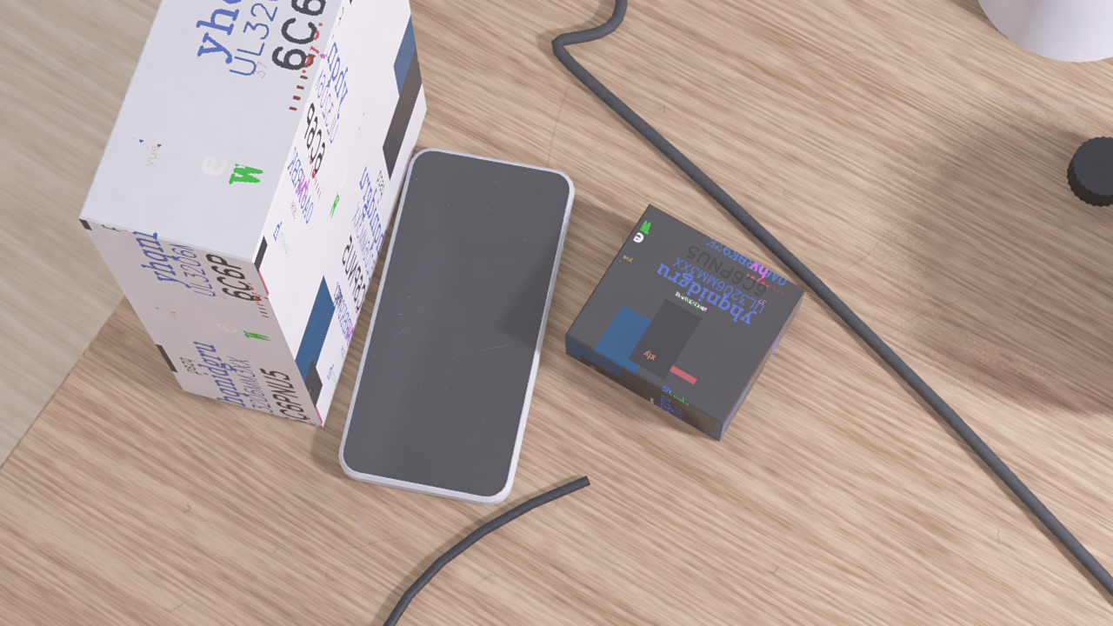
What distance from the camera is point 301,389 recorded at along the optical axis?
2.700 ft

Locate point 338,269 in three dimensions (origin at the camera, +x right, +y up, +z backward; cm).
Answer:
(-8.8, 1.8, -82.2)

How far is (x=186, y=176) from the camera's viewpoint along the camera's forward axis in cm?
69.7

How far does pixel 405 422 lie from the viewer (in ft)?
2.832

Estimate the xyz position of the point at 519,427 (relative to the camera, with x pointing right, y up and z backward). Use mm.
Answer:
(-16, -48, -862)

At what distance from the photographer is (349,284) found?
85.0 centimetres

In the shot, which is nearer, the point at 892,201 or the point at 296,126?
the point at 296,126

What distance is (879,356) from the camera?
87.7cm

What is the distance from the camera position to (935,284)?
2.920 ft

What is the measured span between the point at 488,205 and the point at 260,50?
202 mm

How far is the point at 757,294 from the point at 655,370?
55mm

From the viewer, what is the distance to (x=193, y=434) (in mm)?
871

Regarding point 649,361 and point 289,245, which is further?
point 649,361

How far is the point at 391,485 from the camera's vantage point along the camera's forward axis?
85.8 centimetres

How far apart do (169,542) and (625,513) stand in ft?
0.628

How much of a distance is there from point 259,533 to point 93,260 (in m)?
1.008

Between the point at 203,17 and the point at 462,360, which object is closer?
the point at 203,17

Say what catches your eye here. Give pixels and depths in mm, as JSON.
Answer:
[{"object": "box", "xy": [683, 322], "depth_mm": 857}]
